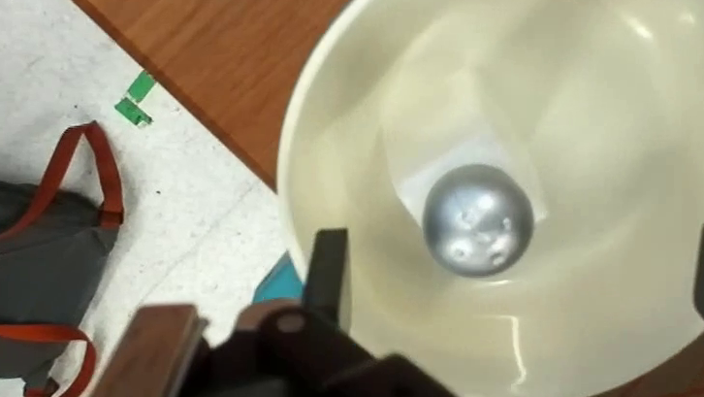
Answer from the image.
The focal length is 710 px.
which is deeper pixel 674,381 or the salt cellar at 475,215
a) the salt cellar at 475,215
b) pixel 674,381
b
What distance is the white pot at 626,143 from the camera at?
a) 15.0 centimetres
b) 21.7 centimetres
b
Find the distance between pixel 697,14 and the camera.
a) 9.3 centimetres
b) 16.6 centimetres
b
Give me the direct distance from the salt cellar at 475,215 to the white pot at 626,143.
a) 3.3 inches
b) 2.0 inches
a
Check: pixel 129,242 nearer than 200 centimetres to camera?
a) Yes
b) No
a
